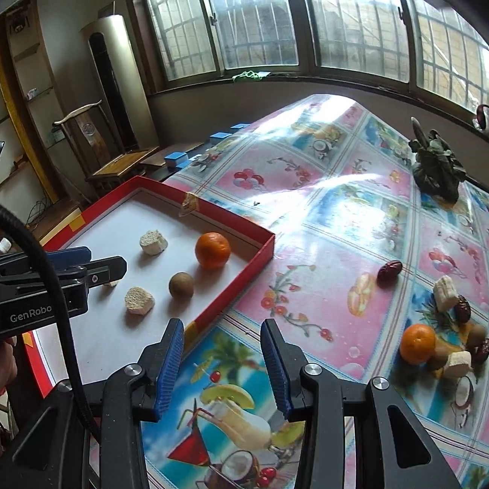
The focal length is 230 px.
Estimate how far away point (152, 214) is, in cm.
31.1
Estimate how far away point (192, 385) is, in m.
0.16
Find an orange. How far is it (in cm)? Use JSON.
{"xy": [213, 250], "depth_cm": 21.2}
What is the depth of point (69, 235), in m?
0.30
